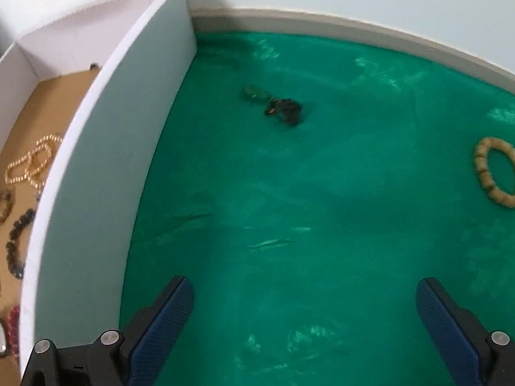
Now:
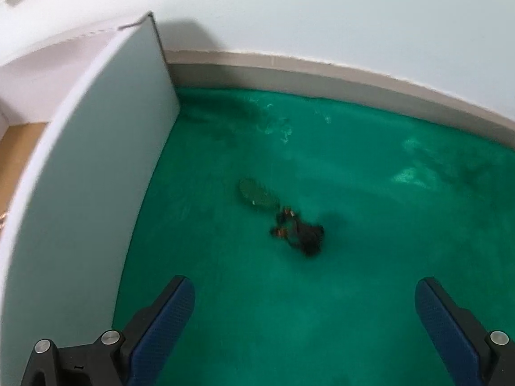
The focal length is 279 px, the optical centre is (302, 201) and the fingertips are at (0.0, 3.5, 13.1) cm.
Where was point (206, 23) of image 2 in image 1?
out of view
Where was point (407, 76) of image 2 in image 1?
[362, 18]
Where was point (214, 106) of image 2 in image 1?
[223, 44]
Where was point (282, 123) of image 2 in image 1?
[272, 51]
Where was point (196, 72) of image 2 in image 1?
[210, 22]
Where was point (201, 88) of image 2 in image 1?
[212, 34]
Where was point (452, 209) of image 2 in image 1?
[399, 103]
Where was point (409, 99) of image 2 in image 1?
[362, 32]
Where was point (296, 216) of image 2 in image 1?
[282, 100]
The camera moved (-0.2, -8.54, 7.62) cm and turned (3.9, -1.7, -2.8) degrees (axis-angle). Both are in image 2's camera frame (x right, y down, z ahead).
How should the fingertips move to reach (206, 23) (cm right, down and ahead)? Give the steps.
Same point in image 1: out of view, so can't triangulate
Depth ≈ 16.4 cm
Right of the camera ≈ -7.0 cm
Down from the camera ≈ -13.0 cm
Offset = (right, down, depth) - fingertips = (-7.0, -13.0, 16.4) - (0.0, 3.5, 13.1) = (-7.0, -16.5, 3.3) cm
Between the fingers? no
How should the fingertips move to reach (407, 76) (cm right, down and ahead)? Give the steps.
Same point in image 1: (362, 18)
Lens distortion: too large to triangulate
Depth ≈ 18.3 cm
Right of the camera ≈ 7.9 cm
Down from the camera ≈ -9.4 cm
Offset = (right, down, depth) - fingertips = (7.9, -9.4, 18.3) - (0.0, 3.5, 13.1) = (7.9, -12.9, 5.2) cm
Between the fingers? no
